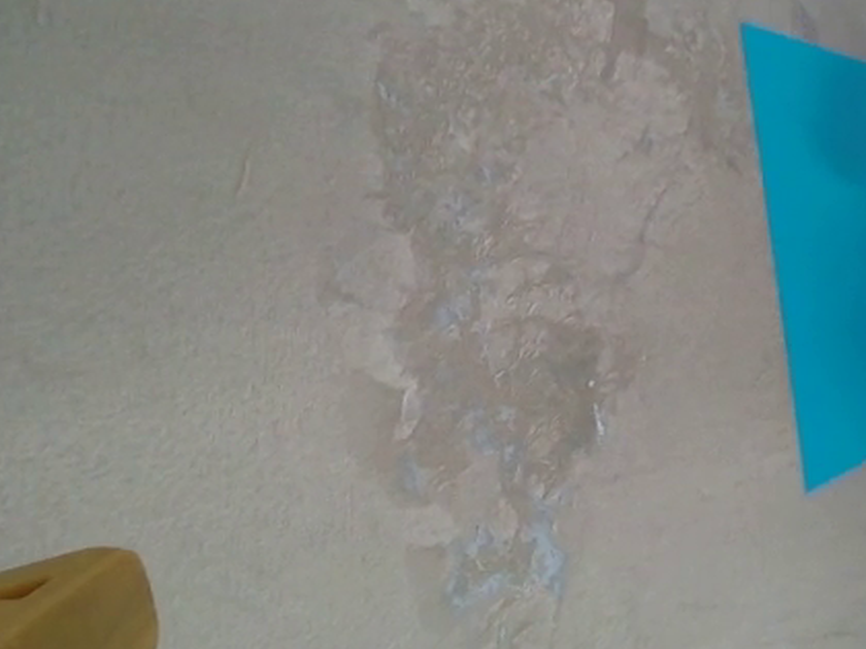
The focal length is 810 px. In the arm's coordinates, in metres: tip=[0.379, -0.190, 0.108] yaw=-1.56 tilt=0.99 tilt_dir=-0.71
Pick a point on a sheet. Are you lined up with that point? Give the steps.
Sheet: at (842, 266)
Spot straight below the gripper: (199, 528)
Offset right in the image: about 0.292 m
Offset up in the image: about 0.104 m
Image right, in the arm's axes = (cos(yaw), sin(yaw)) = (cos(-1.56), sin(-1.56)) = (0.011, -1.000)
Image up, in the arm's axes = (-sin(yaw), cos(yaw)) = (1.000, 0.011)
Move = offset right * image right + offset up * image up = 0.292 * (0.011, -1.000) + 0.104 * (1.000, 0.011) = (0.107, -0.291) m
Target = tip + move = (0.379, -0.190) + (0.107, -0.291) = (0.486, -0.481) m
Distance to move = sqrt(0.107^2 + (-0.291)^2) = 0.310 m
Lined up (within 0.02 m)? 0.310 >= 0.02, so no
